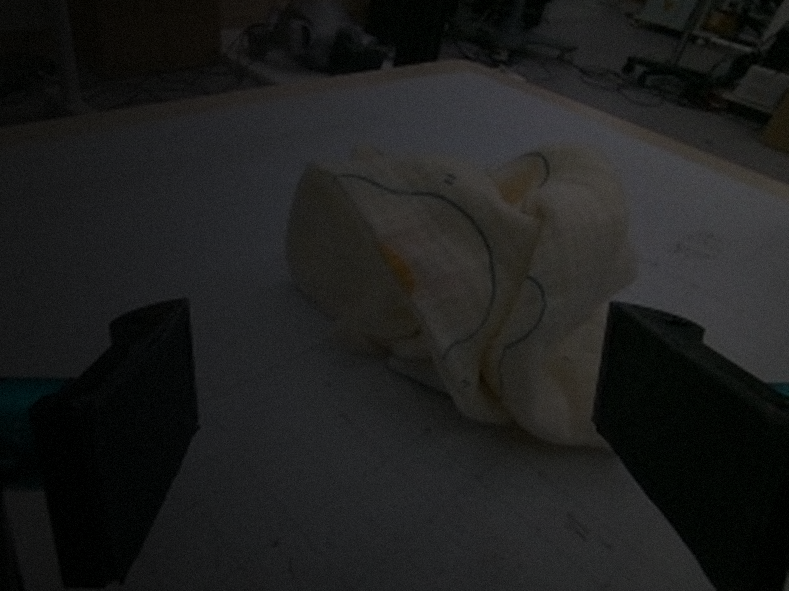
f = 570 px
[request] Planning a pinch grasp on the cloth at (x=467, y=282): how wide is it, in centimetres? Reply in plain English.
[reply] About 12.1 centimetres.
